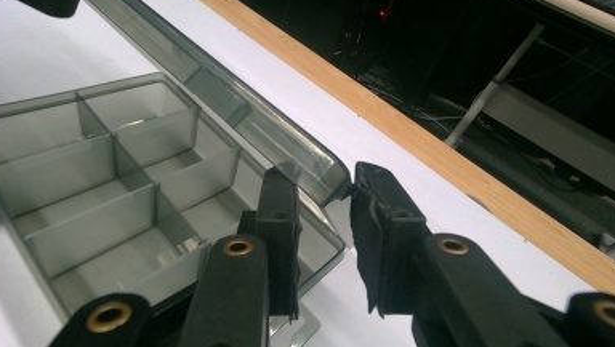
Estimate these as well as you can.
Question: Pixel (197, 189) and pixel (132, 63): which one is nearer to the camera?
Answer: pixel (197, 189)

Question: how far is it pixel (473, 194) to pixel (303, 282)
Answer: ~27.6 cm

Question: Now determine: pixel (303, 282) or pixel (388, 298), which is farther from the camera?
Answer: pixel (303, 282)

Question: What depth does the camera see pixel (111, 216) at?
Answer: ~18.4 cm

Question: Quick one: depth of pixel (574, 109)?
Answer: ~152.3 cm

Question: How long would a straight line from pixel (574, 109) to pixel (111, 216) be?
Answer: ~185.7 cm

